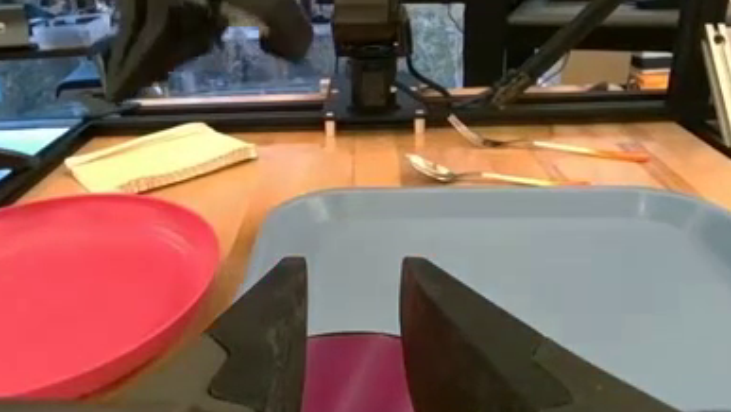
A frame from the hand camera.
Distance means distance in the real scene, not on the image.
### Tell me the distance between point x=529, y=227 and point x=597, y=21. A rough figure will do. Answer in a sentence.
Point x=529, y=227 and point x=597, y=21 sit about 40 centimeters from each other.

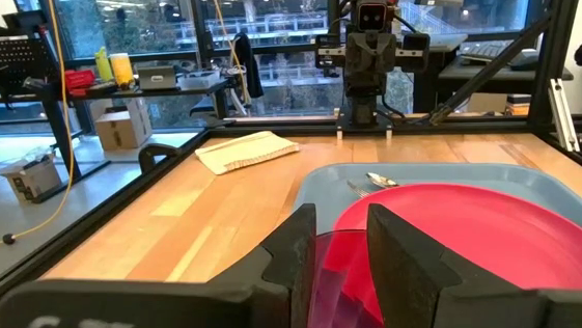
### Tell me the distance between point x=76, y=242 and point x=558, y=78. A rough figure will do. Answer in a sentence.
Point x=76, y=242 and point x=558, y=78 sit about 94 centimeters from each other.

